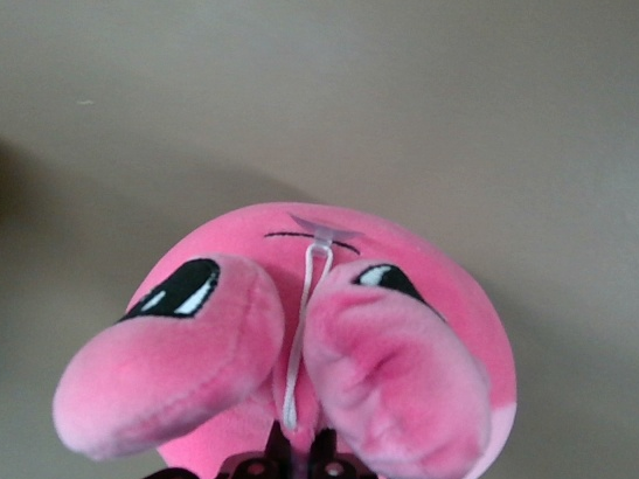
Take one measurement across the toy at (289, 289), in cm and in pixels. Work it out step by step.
True span: about 7.7 cm
Opposite edges: (283, 429), (294, 204)
Apparent span = sqrt((294 - 283)^2 + (429 - 204)^2) = 225 px
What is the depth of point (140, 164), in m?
0.326
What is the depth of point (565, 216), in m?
0.310
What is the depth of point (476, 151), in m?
0.304
